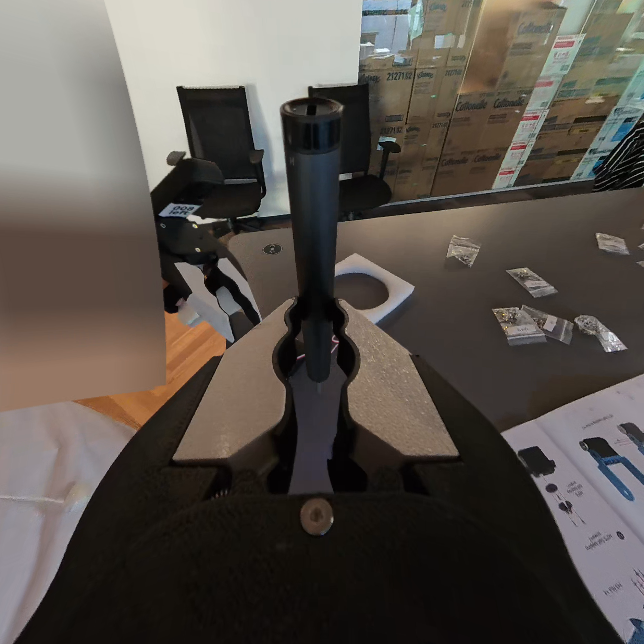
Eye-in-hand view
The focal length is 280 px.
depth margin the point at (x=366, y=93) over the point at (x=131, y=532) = 6 ft
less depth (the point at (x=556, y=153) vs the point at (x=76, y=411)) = the point at (x=76, y=411)
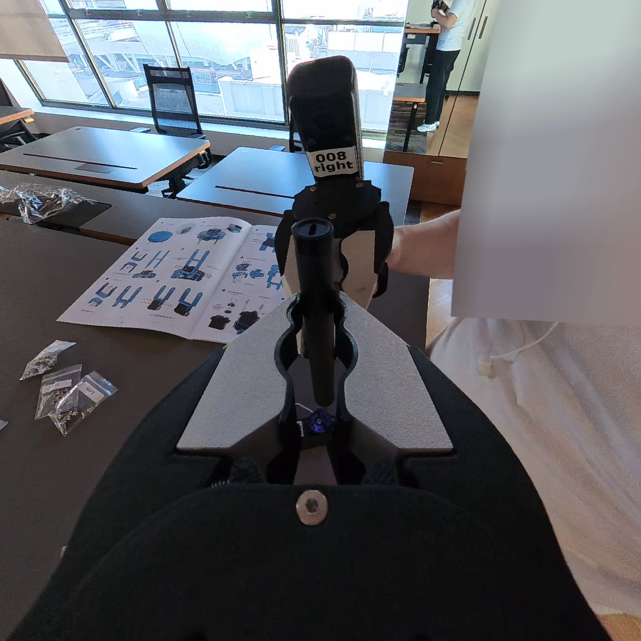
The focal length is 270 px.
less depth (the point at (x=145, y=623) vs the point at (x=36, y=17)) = the point at (x=145, y=623)
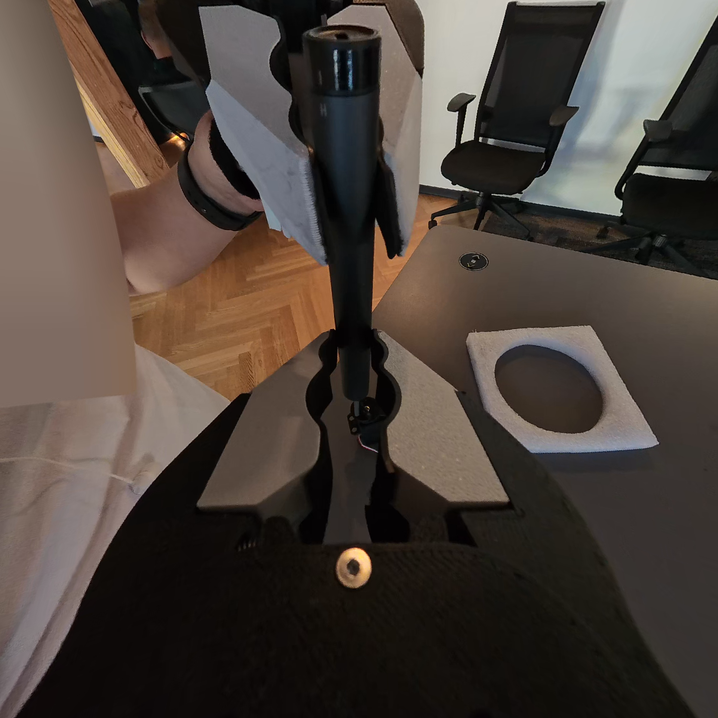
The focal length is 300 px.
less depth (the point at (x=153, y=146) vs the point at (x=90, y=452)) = the point at (x=90, y=452)
